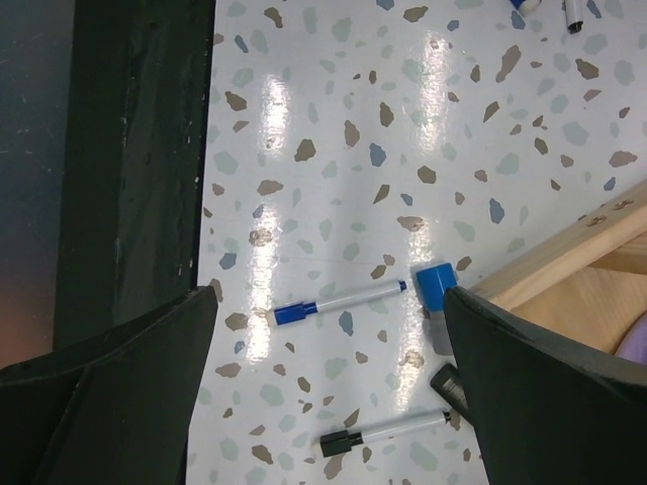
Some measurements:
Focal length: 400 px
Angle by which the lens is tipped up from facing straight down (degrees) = 3
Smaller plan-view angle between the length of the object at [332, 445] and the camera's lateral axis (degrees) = 18
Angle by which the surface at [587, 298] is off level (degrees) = 1
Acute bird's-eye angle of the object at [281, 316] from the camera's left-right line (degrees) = 14
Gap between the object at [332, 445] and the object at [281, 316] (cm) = 9
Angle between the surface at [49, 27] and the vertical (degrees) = 90
